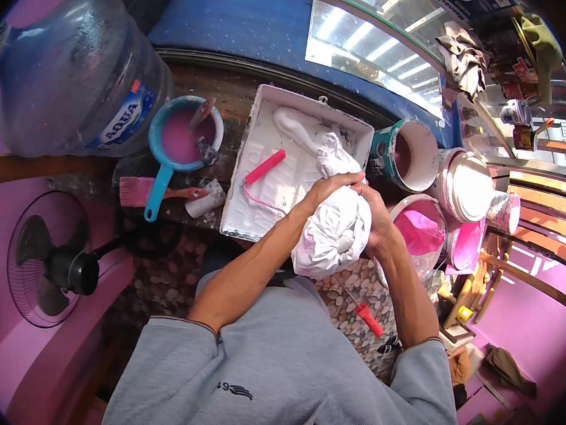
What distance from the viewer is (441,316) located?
5.390 ft

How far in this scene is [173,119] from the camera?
14.50 inches

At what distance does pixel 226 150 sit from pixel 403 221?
1.516 ft

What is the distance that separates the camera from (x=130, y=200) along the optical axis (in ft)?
1.271

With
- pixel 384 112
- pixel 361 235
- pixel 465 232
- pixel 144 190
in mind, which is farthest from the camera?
pixel 465 232

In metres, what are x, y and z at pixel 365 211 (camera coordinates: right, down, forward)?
(0.120, -0.002, 0.301)

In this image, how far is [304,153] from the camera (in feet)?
1.644

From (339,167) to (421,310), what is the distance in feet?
0.880

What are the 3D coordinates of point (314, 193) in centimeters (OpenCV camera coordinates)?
(4.6, -2.7, 32.0)

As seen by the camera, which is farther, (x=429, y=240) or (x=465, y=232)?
(x=465, y=232)

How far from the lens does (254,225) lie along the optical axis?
49.1 cm

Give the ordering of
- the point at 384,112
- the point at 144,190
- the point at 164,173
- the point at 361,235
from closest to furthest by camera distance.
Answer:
1. the point at 361,235
2. the point at 164,173
3. the point at 144,190
4. the point at 384,112

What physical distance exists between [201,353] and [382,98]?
63.8 cm

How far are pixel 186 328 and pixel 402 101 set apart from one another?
70.8 centimetres

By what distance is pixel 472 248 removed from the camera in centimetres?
50.6

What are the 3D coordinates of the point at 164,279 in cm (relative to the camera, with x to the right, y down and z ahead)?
(-78.3, 44.2, 123.9)

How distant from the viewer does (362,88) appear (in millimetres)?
455

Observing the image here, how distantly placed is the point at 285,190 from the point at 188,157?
228mm

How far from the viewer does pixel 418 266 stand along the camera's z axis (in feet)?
1.682

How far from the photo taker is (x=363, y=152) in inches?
19.41

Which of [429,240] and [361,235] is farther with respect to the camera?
[429,240]

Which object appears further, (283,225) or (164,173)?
(164,173)

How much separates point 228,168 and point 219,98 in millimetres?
173
